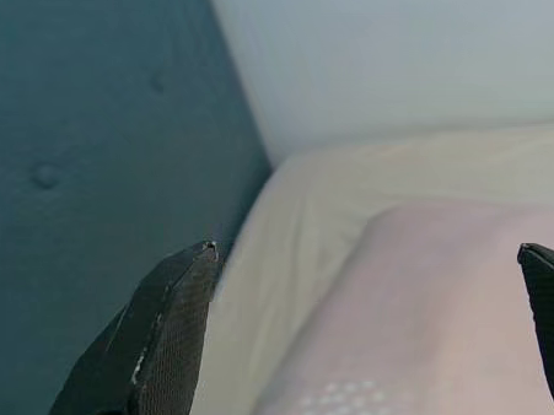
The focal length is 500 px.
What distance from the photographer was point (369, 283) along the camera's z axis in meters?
0.417

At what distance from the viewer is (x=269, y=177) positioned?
0.900 metres

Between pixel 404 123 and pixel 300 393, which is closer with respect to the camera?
pixel 300 393

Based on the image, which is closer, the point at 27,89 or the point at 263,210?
the point at 27,89

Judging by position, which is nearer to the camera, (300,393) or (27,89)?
(300,393)

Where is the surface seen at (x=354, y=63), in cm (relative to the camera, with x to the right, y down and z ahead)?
(12.4, -23.2, 78.5)

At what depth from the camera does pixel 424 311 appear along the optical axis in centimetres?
35.5

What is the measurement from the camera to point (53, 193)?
479mm

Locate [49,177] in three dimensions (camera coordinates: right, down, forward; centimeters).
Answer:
(-20.8, -2.8, 47.6)

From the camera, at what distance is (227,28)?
31.64 inches

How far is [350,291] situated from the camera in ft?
1.387

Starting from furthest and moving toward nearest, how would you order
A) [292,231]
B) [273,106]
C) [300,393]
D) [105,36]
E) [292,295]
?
[273,106] > [292,231] > [292,295] > [105,36] > [300,393]

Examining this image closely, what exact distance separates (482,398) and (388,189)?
18.93 inches

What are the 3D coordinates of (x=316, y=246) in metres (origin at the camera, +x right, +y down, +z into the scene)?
(0.056, 0.054, 0.702)

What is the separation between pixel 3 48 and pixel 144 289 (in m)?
0.440

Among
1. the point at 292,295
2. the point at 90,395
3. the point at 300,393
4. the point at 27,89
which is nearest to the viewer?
the point at 90,395

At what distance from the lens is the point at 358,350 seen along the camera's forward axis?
35.6cm

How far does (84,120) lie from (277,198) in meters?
0.357

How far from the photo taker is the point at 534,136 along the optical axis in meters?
0.751

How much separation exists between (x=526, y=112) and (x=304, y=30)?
15.11 inches

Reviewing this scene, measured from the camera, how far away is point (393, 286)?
1.294ft

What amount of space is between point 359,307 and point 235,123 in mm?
486

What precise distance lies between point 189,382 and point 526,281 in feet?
0.240
